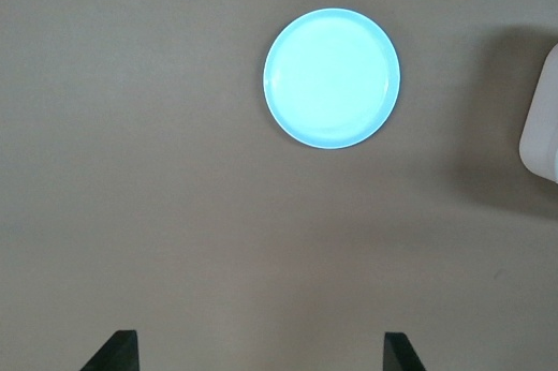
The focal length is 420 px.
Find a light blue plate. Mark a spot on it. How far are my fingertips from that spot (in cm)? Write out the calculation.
Where the fingertips would meet: at (260, 355), depth ~ 16.4 cm
Light blue plate: at (332, 68), depth ~ 57.5 cm
Forward = object depth - fingertip depth = 57.5 - 16.4 = 41.1 cm
Right of the fingertips ~ 7.3 cm
Down from the fingertips ~ -24.3 cm
Distance = sqrt(forward**2 + right**2 + down**2) = sqrt(41.1**2 + 7.3**2 + (-24.3)**2) = 48.3 cm
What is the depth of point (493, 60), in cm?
57.6
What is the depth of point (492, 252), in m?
0.639
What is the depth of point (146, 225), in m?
0.634
